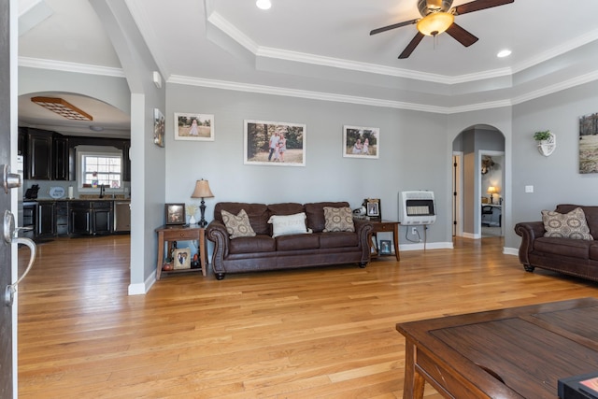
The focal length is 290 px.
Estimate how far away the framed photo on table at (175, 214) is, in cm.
386.5
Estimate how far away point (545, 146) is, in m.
4.543
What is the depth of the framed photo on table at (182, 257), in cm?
367.8
